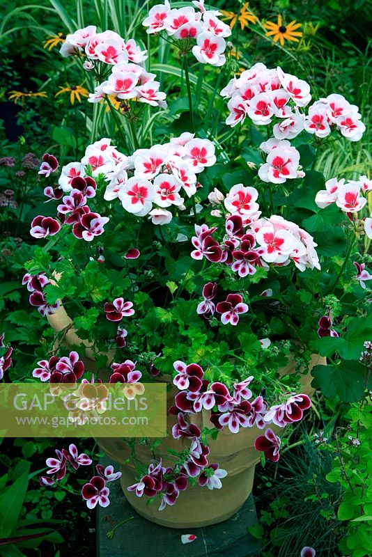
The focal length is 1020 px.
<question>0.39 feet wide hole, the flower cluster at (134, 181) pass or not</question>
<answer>no</answer>
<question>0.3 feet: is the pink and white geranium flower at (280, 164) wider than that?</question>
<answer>no</answer>
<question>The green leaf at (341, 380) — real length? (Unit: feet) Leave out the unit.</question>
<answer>0.2</answer>
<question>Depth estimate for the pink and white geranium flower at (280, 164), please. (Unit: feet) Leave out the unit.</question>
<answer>4.3</answer>
